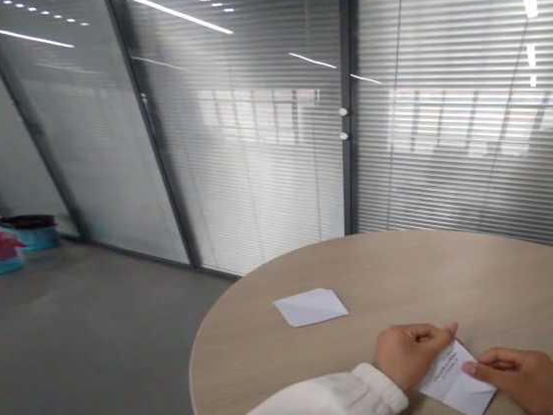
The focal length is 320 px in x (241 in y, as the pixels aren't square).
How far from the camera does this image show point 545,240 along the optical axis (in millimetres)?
860

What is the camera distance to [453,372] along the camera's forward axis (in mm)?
269

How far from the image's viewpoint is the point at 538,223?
0.88 m

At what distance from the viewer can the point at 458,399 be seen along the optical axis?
0.26 m

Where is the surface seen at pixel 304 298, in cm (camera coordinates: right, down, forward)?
(4.1, 20.1, 53.5)

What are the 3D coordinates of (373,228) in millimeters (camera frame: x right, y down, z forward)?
(395, 114, 1324)

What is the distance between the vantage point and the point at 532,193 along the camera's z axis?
90.4 centimetres

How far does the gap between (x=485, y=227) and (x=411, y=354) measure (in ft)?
3.17

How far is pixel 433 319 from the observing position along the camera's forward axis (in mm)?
423

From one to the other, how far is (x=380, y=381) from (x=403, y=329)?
6.8 centimetres

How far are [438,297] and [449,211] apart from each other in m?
0.73

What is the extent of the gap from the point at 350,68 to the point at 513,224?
3.013 feet

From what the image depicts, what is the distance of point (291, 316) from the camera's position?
487 millimetres

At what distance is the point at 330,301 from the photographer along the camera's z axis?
1.691ft

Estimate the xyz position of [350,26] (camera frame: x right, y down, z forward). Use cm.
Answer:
(25.2, -78.2, 114.2)

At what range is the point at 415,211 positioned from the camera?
1.18 m
